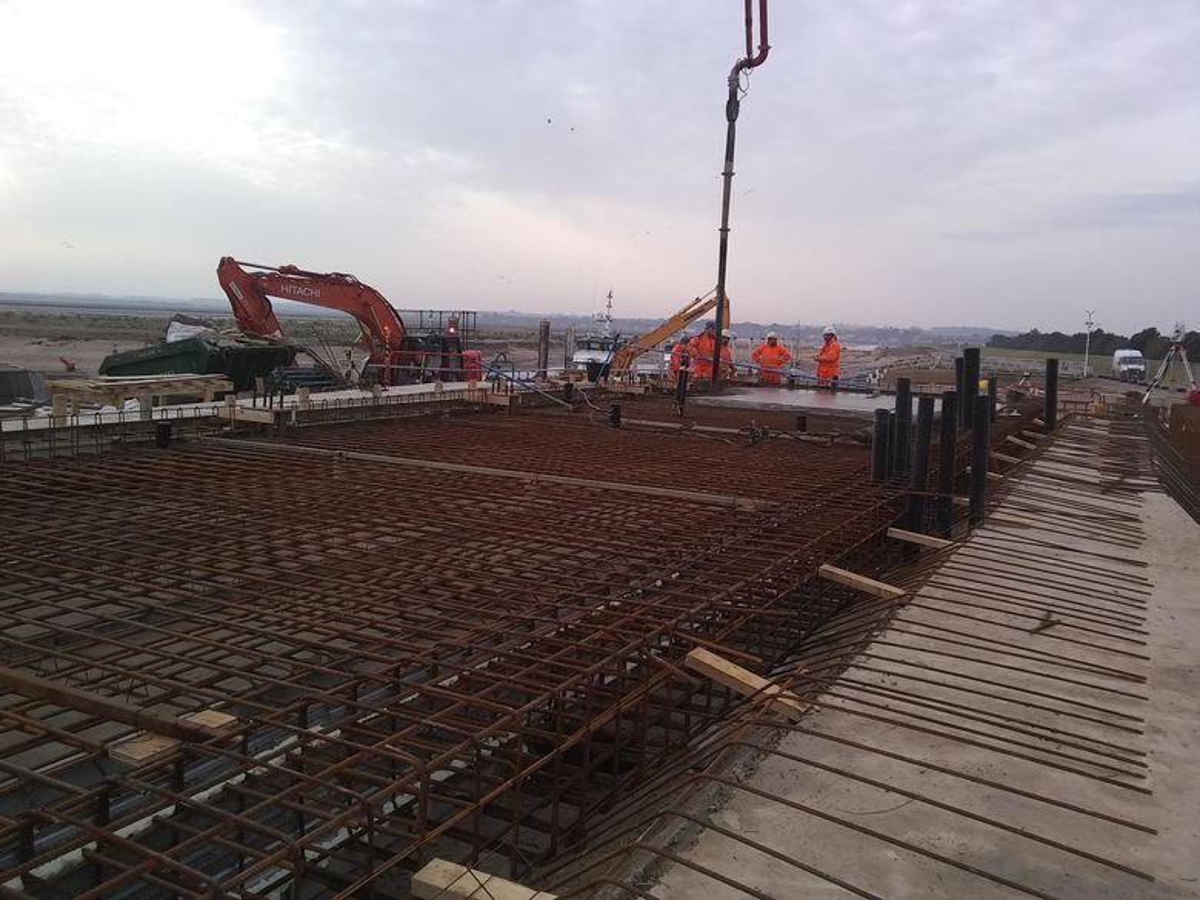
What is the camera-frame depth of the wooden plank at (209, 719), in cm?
381.6
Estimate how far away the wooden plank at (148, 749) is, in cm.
357.8
